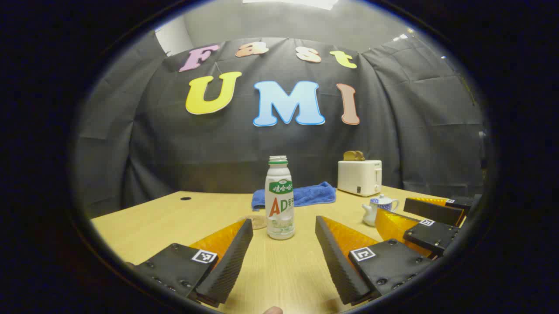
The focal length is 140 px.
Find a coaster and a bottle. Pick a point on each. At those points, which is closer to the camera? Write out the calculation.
Coaster: pixel (259, 219), depth: about 38.2 cm
Bottle: pixel (278, 186), depth: about 26.1 cm
Comparison: 26.1 < 38.2
Answer: bottle
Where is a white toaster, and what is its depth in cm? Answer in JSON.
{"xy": [360, 173], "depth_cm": 52.3}
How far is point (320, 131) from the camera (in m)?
0.704
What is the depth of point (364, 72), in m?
0.732
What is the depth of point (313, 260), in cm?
18.5
